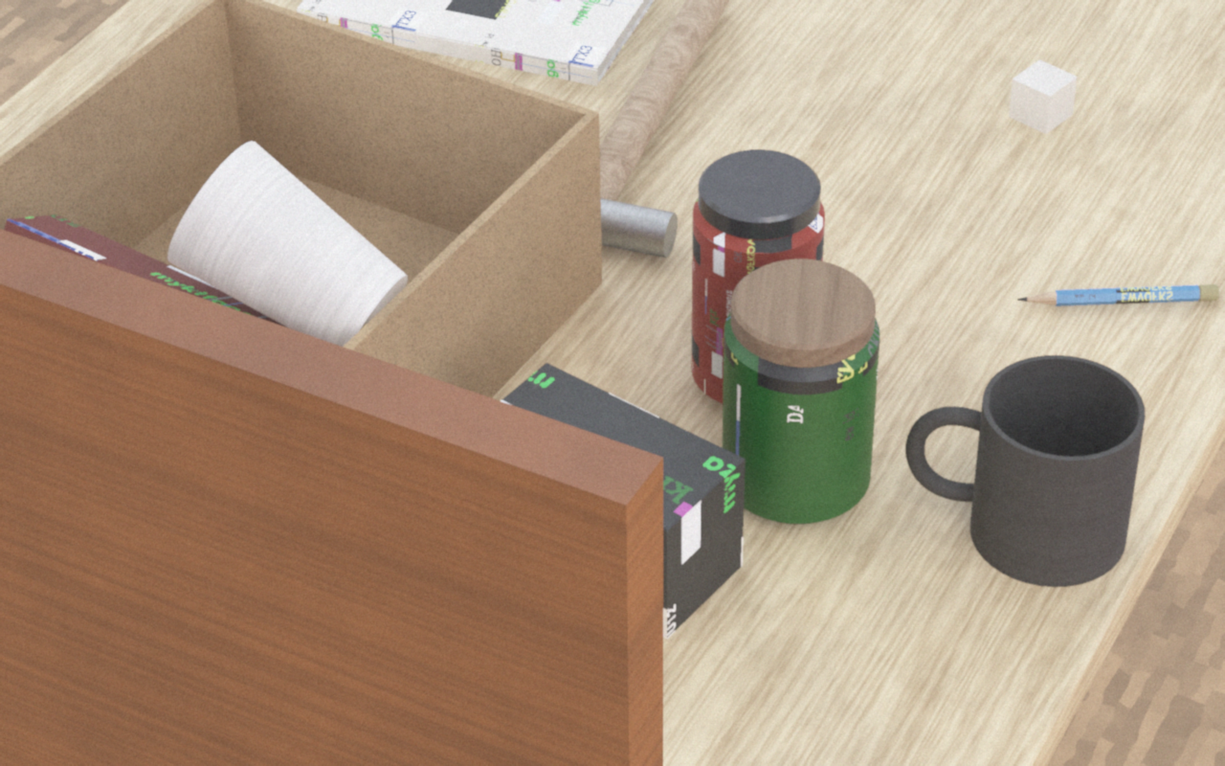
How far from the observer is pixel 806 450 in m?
1.389

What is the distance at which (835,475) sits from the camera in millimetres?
1406

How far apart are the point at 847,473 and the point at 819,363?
0.262 ft

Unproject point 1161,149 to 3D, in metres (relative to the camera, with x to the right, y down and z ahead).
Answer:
(0.338, -0.143, 1.682)

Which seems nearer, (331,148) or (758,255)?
(758,255)

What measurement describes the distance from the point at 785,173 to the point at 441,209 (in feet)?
0.850

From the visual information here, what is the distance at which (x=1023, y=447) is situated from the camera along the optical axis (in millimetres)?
1345

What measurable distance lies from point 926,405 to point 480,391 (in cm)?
24.5

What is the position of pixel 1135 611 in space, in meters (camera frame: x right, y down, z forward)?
(0.466, 0.203, 2.438)

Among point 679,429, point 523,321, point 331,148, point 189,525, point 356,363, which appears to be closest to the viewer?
point 356,363

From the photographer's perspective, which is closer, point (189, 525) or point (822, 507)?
point (189, 525)

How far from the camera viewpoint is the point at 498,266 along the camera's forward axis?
146.5 centimetres

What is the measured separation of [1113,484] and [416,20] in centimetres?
63.4

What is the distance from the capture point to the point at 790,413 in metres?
1.374

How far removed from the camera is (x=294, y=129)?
1644 millimetres

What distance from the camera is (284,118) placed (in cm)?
164.3

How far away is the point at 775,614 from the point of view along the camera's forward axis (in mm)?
1381
